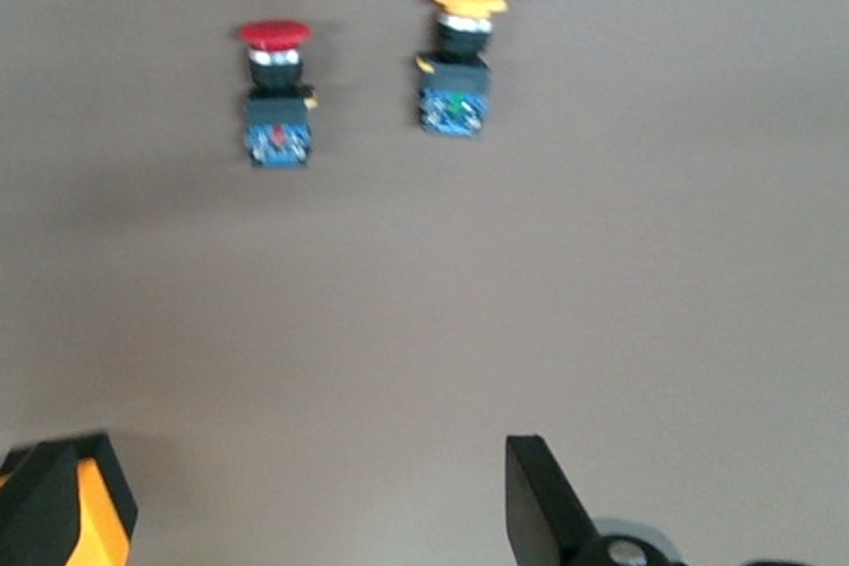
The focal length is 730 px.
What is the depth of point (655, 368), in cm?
49.9
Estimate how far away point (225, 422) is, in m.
0.500
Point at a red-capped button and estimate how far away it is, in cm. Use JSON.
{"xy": [280, 34], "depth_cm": 38.4}
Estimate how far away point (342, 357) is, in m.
0.485
